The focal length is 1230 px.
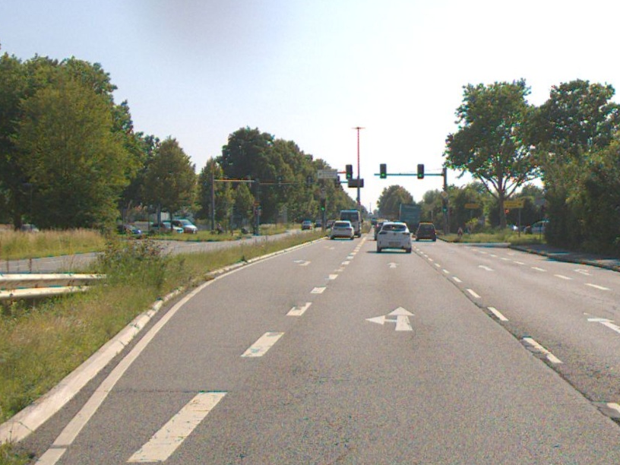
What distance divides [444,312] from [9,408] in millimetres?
11415

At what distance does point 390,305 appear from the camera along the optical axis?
22.1 metres

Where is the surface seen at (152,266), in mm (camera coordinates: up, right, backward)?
(-667, -3259, -25881)

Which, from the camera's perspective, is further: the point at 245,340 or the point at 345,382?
the point at 245,340

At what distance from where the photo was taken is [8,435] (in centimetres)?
905

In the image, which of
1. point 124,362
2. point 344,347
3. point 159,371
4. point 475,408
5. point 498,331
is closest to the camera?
point 475,408

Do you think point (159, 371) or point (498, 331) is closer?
point (159, 371)

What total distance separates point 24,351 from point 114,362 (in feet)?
5.26

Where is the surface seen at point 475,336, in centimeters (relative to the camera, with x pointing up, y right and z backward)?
(-136, 227, -1675)

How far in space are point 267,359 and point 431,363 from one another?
1.89 m

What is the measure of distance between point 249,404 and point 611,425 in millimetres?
3158

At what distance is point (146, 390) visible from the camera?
1171 cm

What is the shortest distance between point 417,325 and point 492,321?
4.86 ft

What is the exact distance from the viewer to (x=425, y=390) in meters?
11.6

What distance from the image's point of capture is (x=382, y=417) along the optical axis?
10.1 m

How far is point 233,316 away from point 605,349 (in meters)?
6.53

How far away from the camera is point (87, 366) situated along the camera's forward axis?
1311 centimetres

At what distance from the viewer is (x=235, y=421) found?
389 inches

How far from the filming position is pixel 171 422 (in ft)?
32.8

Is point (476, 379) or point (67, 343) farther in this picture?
point (67, 343)

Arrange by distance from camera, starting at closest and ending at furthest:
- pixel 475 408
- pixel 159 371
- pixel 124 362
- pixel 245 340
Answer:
pixel 475 408, pixel 159 371, pixel 124 362, pixel 245 340

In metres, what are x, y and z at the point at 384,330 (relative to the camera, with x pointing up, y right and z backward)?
(-1.34, 1.07, -17.66)

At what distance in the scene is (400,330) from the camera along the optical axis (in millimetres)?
17625
